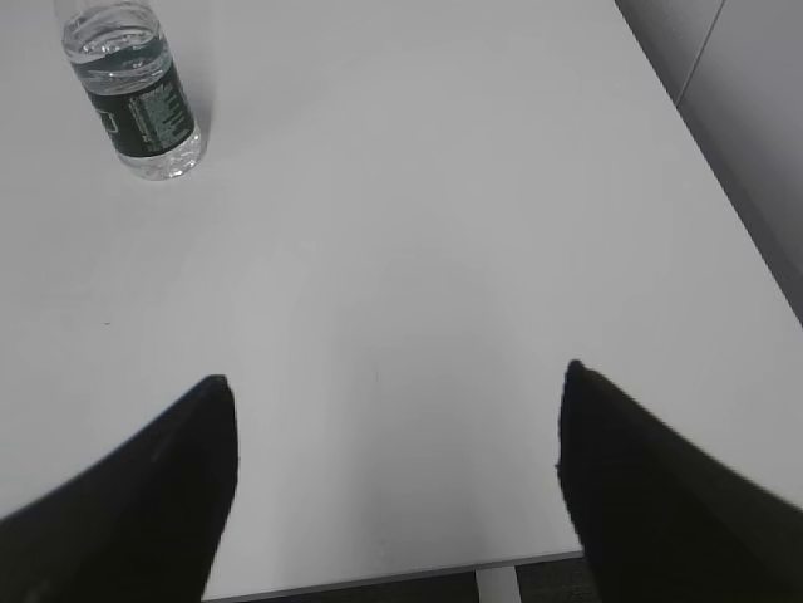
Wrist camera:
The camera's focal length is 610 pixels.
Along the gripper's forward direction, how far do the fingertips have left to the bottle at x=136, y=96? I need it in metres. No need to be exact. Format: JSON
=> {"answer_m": 0.31}
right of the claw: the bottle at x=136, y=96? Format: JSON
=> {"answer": false}
